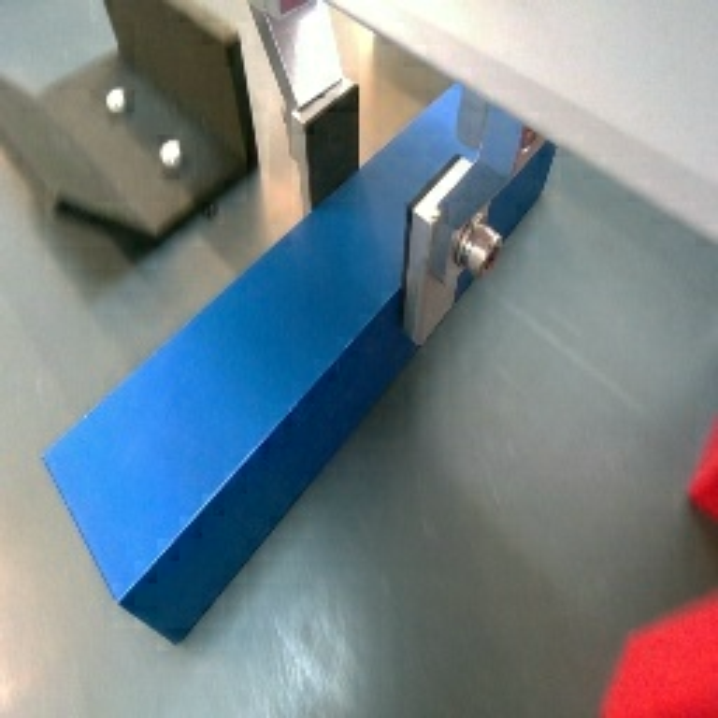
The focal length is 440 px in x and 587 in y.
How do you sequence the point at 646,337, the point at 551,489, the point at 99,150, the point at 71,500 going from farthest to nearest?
the point at 99,150, the point at 646,337, the point at 551,489, the point at 71,500

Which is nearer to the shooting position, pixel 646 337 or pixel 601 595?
pixel 601 595

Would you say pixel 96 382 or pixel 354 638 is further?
pixel 96 382

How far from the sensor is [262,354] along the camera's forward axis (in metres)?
0.13

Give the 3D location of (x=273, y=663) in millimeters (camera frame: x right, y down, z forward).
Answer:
(-21, 62, 118)

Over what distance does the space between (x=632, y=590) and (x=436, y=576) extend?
0.06 meters

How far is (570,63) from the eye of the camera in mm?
58

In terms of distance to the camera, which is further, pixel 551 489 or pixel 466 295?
pixel 466 295

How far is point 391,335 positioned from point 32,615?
0.414 feet

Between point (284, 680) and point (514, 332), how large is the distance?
0.12m

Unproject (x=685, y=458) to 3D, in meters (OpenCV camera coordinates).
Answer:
(0.110, 0.025, 0.143)

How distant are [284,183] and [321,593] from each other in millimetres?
140

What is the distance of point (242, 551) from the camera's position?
12.5 cm

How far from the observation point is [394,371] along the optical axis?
0.15m

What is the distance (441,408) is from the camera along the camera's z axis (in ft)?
0.50

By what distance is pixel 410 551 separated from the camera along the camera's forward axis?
131mm

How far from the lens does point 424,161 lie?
6.82 inches

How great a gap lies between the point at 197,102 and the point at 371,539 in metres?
0.18

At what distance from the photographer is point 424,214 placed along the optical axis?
12.2 cm

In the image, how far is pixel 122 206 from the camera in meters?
0.18

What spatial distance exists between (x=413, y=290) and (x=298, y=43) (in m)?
0.07

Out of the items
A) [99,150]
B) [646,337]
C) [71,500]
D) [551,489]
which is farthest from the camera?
[99,150]

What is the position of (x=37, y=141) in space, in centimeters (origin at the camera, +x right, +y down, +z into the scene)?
(-12.8, -6.7, 17.7)
